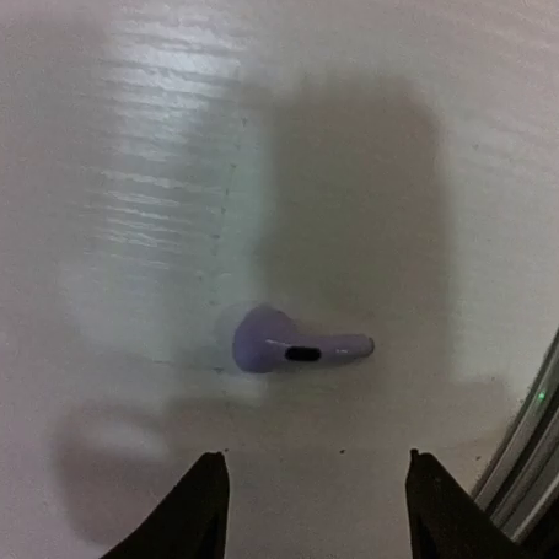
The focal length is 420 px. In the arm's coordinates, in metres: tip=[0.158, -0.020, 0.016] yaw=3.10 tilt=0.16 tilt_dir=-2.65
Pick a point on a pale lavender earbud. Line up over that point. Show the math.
Pale lavender earbud: pixel (296, 344)
Where the gripper would land: (308, 428)
Error right in the image: about -0.003 m
Error up in the image: about 0.029 m
Image right, in the arm's axes = (cos(yaw), sin(yaw)) = (cos(3.10), sin(3.10)) = (-0.999, 0.042)
Image up, in the arm's axes = (-sin(yaw), cos(yaw)) = (-0.042, -0.999)
Move = error right * image right + error up * image up = -0.003 * (-0.999, 0.042) + 0.029 * (-0.042, -0.999) = (0.002, -0.029) m
New position = tip + move = (0.158, -0.020) + (0.002, -0.029) = (0.160, -0.049) m
Length of the move = sqrt(0.002^2 + (-0.029)^2) = 0.029 m
Lined up before moving (within 0.02 m)? 0.029 >= 0.02, so no
